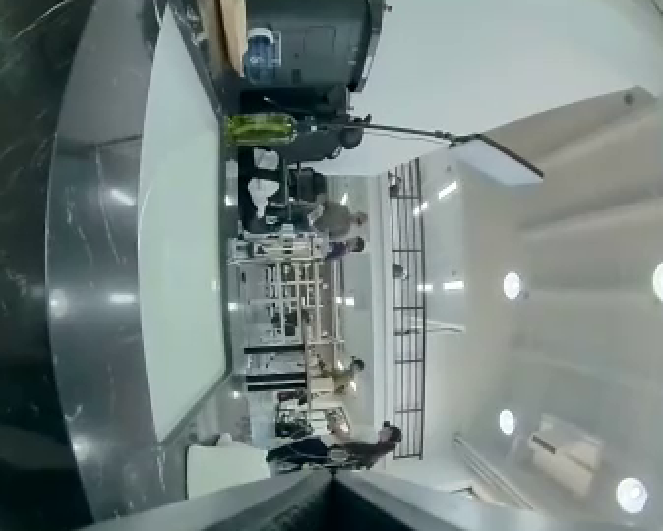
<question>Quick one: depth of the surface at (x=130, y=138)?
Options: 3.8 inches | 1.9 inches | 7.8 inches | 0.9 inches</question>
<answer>7.8 inches</answer>
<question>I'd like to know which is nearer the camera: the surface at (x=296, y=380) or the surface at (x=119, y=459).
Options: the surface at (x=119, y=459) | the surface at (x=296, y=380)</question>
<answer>the surface at (x=119, y=459)</answer>
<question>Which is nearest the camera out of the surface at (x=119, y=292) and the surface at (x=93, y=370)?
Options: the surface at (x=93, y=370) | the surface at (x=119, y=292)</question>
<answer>the surface at (x=93, y=370)</answer>
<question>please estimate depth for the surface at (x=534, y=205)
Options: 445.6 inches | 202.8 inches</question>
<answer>202.8 inches</answer>
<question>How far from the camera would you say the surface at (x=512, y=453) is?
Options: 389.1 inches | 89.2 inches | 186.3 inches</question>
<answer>186.3 inches</answer>
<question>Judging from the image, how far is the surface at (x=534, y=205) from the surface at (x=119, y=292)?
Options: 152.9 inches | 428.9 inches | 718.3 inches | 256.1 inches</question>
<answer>256.1 inches</answer>
